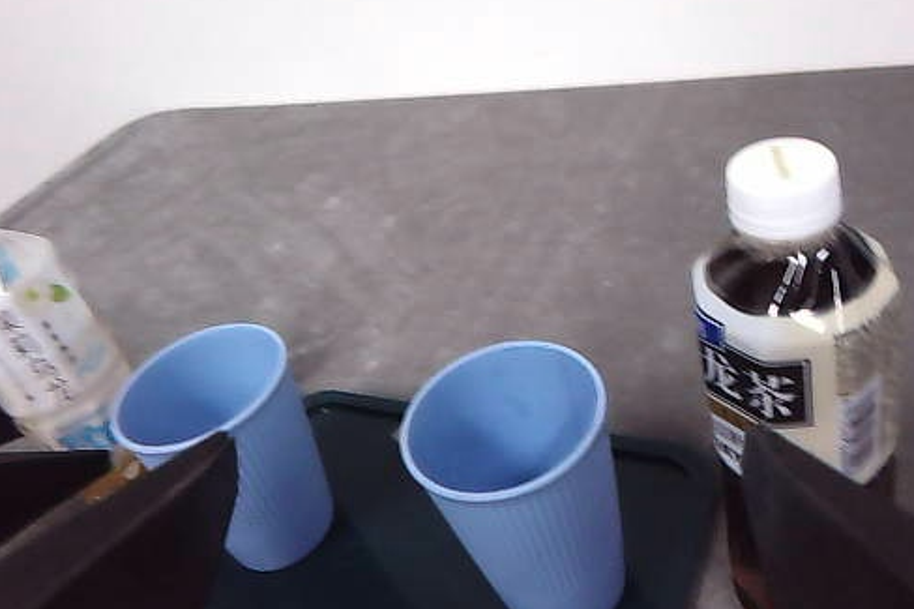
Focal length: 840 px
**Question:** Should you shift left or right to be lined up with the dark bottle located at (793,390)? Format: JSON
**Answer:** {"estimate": "right"}

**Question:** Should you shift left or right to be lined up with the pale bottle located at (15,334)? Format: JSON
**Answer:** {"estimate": "left"}

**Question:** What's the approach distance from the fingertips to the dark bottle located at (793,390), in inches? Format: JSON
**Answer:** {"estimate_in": 4.5}

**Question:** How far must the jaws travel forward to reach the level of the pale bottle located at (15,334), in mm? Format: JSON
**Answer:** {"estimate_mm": 272}

